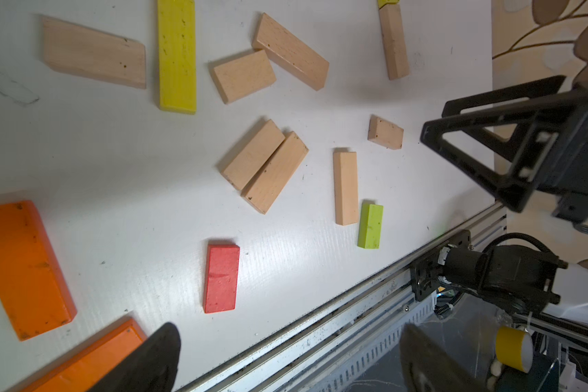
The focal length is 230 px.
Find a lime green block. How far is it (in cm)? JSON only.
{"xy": [372, 211], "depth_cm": 32.1}
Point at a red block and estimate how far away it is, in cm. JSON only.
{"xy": [221, 254], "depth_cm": 22.1}
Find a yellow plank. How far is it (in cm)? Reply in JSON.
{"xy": [178, 80], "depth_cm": 19.4}
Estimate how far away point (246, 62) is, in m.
0.222
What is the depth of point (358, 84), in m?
0.311
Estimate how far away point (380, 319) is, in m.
0.356
